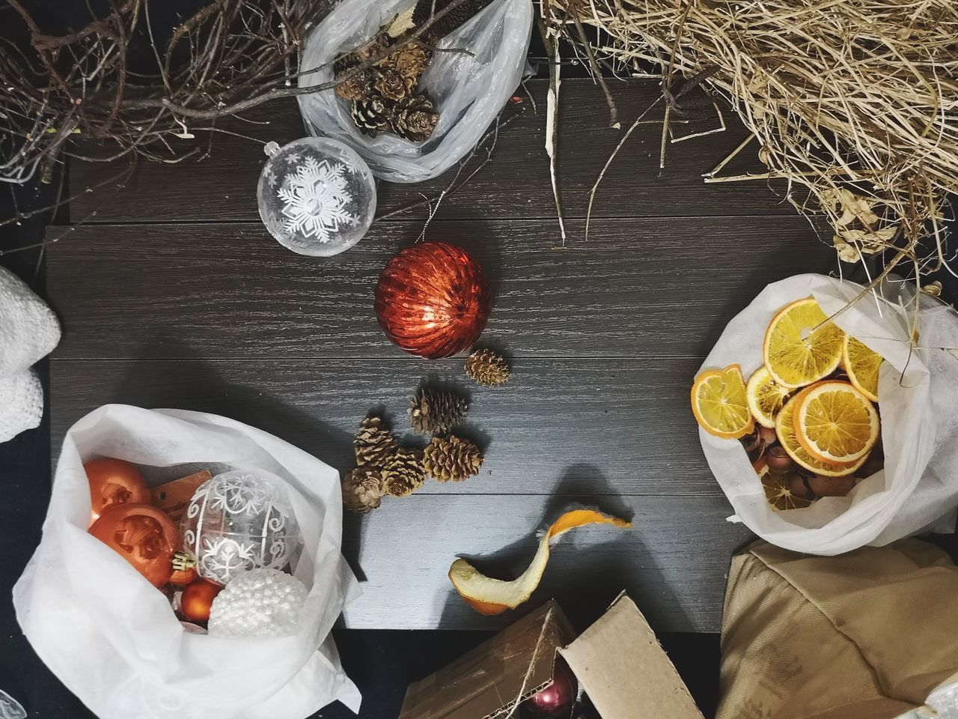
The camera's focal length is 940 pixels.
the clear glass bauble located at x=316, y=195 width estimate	3.1 inches
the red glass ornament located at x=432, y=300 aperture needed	3.0 inches
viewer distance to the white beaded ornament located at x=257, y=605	24.3 inches
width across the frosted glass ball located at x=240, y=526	3.0 inches
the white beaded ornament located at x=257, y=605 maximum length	2.6 inches
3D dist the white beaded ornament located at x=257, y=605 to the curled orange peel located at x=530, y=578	7.4 inches
